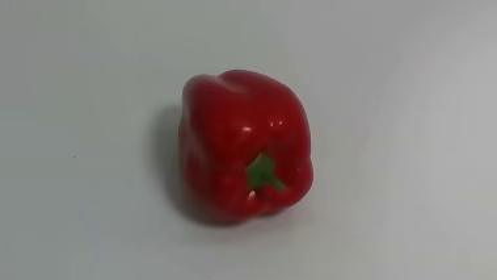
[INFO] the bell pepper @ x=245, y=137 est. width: 73 mm
